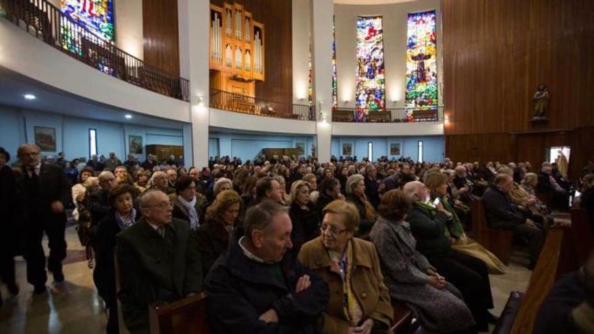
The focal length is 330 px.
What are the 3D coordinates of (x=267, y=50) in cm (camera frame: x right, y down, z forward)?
(-162, -645, 1827)

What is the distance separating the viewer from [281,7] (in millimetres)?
18953

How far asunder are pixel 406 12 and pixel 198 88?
53.2 ft

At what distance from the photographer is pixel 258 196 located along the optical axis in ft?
10.8

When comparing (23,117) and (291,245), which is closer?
(291,245)

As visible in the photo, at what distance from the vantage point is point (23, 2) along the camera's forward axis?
4996 millimetres

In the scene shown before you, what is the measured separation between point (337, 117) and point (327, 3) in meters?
6.00

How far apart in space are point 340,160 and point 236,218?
1538 cm

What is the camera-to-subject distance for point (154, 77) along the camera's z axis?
10.8 m

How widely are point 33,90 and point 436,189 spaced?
7.32 metres

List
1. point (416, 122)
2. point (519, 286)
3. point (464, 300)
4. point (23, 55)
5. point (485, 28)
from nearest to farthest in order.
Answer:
point (464, 300)
point (519, 286)
point (23, 55)
point (485, 28)
point (416, 122)

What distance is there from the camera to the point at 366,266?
78.2 inches

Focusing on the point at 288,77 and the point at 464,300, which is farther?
the point at 288,77

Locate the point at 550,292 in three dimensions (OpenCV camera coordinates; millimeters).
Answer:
(703, 348, 918)

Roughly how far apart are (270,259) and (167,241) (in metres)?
0.87

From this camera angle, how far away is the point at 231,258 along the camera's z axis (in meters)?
1.52

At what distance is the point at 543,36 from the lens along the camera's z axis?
43.5 feet

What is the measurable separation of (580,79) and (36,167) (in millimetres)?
16344

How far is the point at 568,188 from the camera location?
792 cm

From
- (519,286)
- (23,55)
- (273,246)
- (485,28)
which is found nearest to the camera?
(273,246)

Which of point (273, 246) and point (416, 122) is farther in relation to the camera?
point (416, 122)

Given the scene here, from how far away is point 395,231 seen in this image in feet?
7.95

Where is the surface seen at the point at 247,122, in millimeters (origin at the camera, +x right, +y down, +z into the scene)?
(-2064, -1853, 13758)
